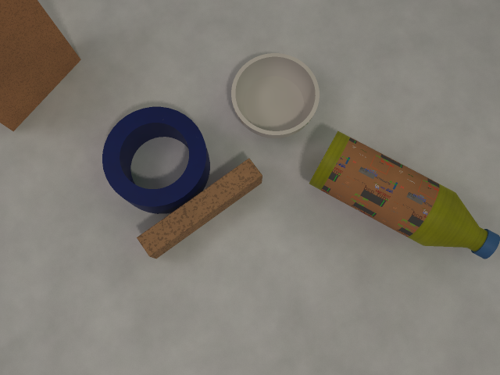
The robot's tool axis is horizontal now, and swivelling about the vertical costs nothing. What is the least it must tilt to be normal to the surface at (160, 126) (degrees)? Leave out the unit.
1

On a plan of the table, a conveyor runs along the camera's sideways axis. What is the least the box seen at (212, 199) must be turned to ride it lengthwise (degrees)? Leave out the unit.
36

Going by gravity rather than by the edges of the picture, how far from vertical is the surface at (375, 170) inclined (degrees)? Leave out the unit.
85

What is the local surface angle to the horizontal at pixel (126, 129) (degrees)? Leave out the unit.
1

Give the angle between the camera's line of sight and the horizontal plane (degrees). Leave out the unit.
77

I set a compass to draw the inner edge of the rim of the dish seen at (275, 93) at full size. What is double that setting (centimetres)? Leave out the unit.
9.3

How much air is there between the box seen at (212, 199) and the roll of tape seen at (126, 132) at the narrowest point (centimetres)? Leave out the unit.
0.4

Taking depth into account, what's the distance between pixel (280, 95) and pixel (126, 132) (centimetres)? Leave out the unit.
19.0

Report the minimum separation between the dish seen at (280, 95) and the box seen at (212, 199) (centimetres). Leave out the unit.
3.3

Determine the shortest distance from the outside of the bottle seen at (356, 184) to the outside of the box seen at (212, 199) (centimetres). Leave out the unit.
5.3

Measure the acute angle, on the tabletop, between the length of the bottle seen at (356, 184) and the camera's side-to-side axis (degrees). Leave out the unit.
29

